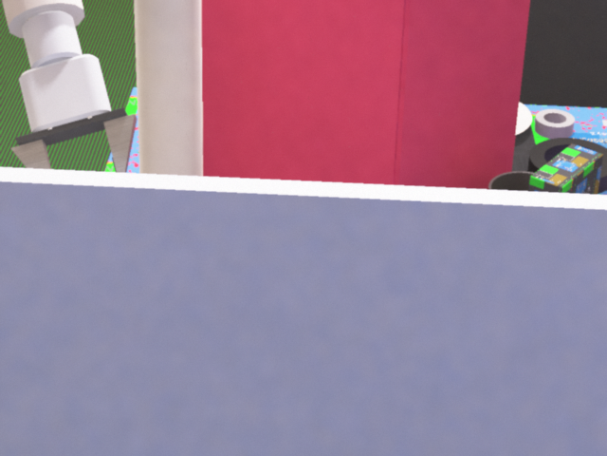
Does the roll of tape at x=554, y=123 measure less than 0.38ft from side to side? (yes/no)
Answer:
Yes
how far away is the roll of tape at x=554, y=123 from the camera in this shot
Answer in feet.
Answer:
6.7ft
